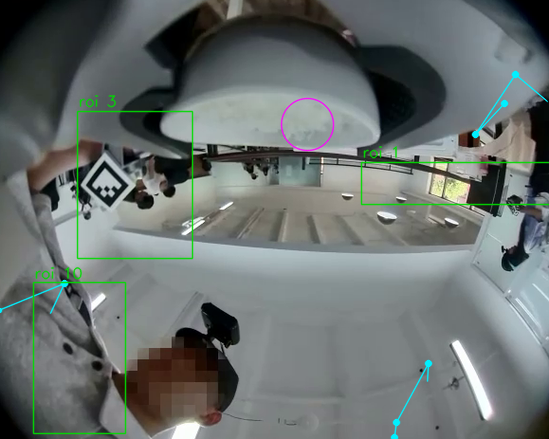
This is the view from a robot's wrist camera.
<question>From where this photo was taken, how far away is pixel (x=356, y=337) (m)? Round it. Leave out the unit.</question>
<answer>1.9</answer>
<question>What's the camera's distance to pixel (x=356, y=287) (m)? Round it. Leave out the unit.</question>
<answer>1.9</answer>
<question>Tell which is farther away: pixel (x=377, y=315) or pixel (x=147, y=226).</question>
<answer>pixel (x=147, y=226)</answer>
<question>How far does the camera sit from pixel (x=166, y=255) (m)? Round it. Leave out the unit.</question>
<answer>2.3</answer>
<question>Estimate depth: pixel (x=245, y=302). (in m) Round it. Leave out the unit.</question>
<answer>2.4</answer>
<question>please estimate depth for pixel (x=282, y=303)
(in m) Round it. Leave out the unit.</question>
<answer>2.3</answer>
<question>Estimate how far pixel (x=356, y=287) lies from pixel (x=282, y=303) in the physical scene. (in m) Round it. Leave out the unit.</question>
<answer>1.3</answer>
